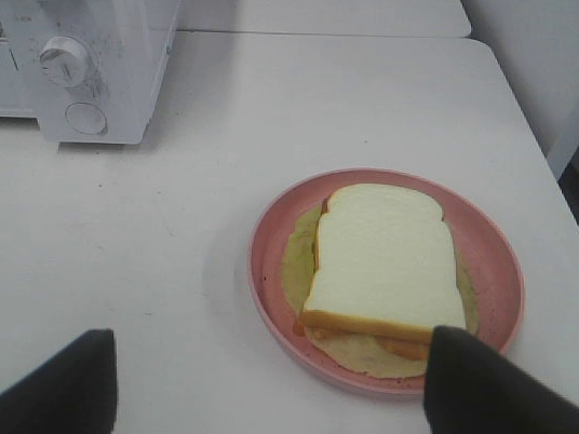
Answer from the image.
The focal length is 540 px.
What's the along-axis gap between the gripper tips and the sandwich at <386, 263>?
24.1 centimeters.

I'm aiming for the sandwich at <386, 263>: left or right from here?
Right.

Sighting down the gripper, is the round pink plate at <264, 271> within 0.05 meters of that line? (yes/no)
No.

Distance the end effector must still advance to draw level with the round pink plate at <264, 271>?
27.5 centimeters.

